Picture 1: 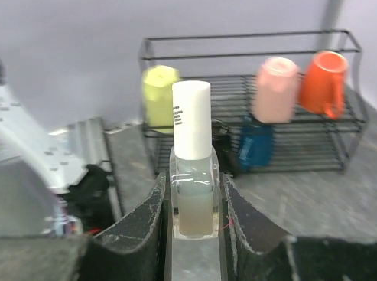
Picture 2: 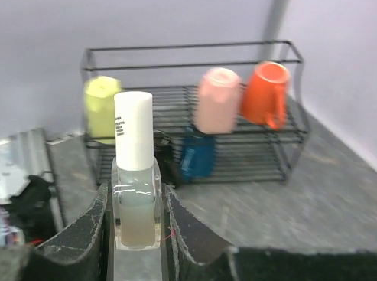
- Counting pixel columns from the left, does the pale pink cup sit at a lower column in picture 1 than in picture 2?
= no
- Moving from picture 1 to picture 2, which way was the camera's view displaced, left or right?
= right
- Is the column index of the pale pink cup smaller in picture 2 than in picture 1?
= yes
